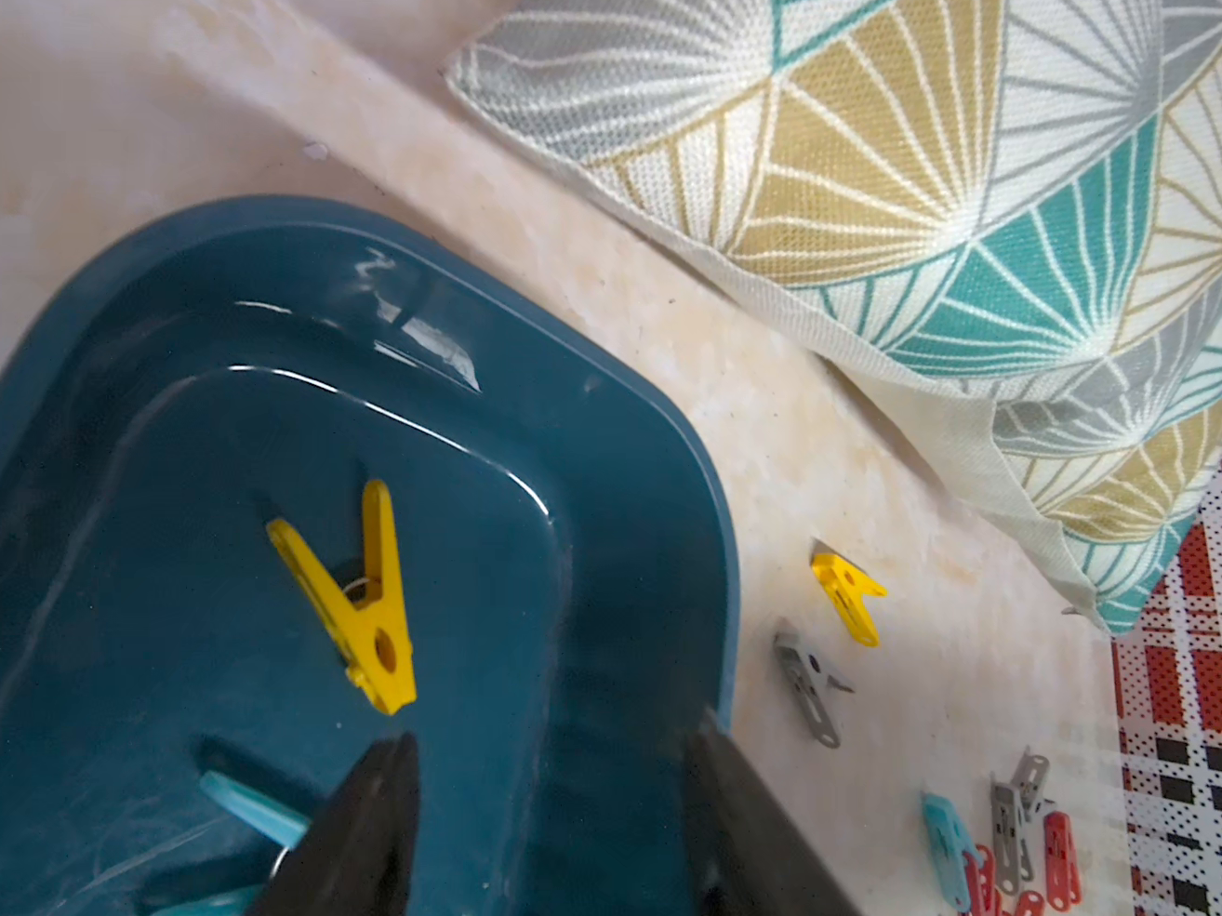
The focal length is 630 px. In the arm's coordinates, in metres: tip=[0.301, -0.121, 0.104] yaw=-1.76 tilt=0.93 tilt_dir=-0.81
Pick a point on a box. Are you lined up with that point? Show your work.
Box: at (717, 537)
Where the gripper would land if lowered vertically: (337, 689)
Offset right in the image ~ 0.082 m
Offset up in the image ~ 0.036 m
Image right, in the arm's axes = (cos(yaw), sin(yaw)) = (cos(-1.76), sin(-1.76)) = (-0.188, -0.982)
Image up, in the arm's axes = (-sin(yaw), cos(yaw)) = (0.982, -0.188)
Move = offset right * image right + offset up * image up = 0.082 * (-0.188, -0.982) + 0.036 * (0.982, -0.188) = (0.020, -0.087) m
Target = tip + move = (0.301, -0.121) + (0.020, -0.087) = (0.321, -0.208) m
Length of the move = sqrt(0.020**2 + (-0.087)**2) = 0.089 m
Lined up (within 0.02 m)? 0.089 >= 0.02, so no
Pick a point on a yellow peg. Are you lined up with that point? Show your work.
Yellow peg: at (365, 607)
Where the gripper would land if lowered vertically: (337, 689)
Offset right in the image ~ 0.002 m
Offset up in the image ~ 0.020 m
Image right, in the arm's axes = (cos(yaw), sin(yaw)) = (cos(-1.76), sin(-1.76)) = (-0.188, -0.982)
Image up, in the arm's axes = (-sin(yaw), cos(yaw)) = (0.982, -0.188)
Move = offset right * image right + offset up * image up = 0.002 * (-0.188, -0.982) + 0.020 * (0.982, -0.188) = (0.019, -0.006) m
Target = tip + move = (0.301, -0.121) + (0.019, -0.006) = (0.320, -0.127) m
Length of the move = sqrt(0.019**2 + (-0.006)**2) = 0.01992 m
Lined up (within 0.02 m)? 0.01992 < 0.02, so yes
